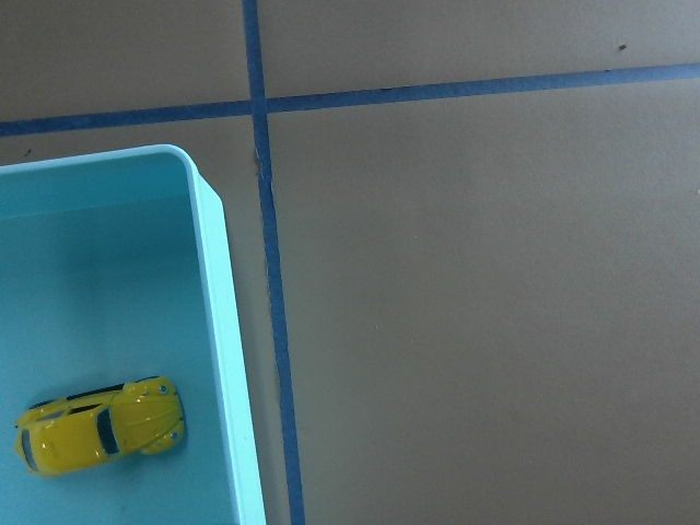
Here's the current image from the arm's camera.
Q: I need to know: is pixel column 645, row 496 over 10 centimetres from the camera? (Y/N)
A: Y
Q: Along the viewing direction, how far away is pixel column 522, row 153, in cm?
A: 36.1 centimetres
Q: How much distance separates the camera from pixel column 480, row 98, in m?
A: 0.359 metres
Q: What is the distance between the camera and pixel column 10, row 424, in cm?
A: 35.1 centimetres
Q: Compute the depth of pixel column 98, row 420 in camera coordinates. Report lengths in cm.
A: 31.7 centimetres
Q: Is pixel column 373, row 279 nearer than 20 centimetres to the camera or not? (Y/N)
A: N
